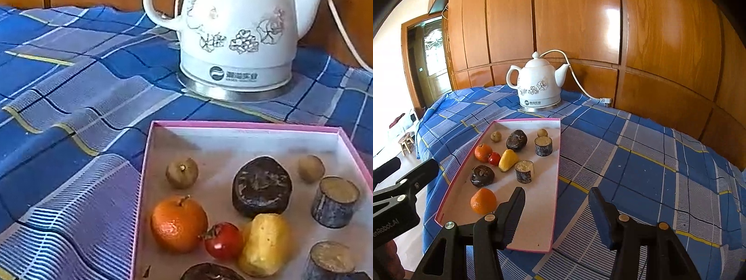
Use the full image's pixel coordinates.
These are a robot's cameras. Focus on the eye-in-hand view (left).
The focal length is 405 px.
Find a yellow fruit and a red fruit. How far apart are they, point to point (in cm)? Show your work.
Yellow fruit: at (266, 246), depth: about 25.2 cm
Red fruit: at (223, 239), depth: about 26.4 cm
Offset across the image: about 2.7 cm
Depth offset = 26.4 - 25.2 = 1.2 cm
Distance = sqrt(offset across the image^2 + depth offset^2) = sqrt(2.7^2 + 1.2^2) = 3.0 cm
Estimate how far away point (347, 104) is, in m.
0.474
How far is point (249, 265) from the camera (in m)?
0.257
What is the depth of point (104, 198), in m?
0.314
